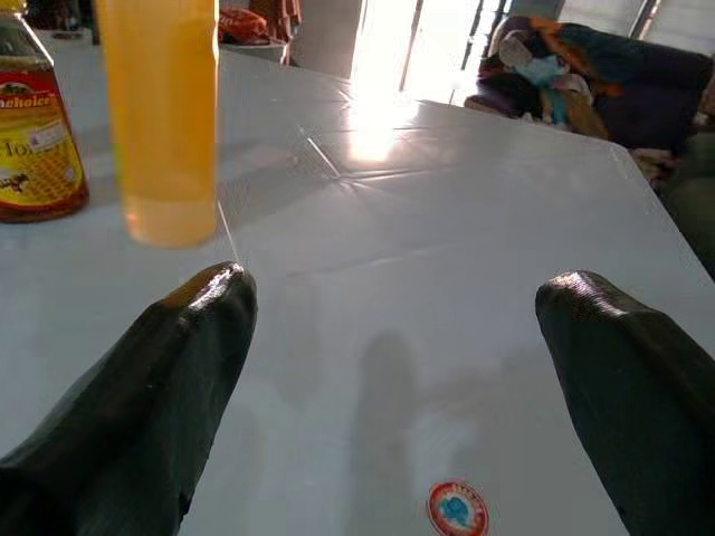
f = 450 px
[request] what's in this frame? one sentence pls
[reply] Two dark gripper fingers are open over a shiny pale tabletop, with containers at the left and a bright opening and piled fabric in the background.
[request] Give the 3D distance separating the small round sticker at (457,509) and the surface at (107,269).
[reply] 0.198 m
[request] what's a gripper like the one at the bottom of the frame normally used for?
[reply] It's used to grasp, hold and move objects.
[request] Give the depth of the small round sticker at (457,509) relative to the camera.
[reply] 0.159 m
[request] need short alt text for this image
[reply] Wrist camera view of an open gripper above a glossy table in a home-like room.
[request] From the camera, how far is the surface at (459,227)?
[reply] 0.348 m
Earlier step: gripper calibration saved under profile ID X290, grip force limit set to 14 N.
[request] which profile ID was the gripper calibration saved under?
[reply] It was saved under profile ID X290.
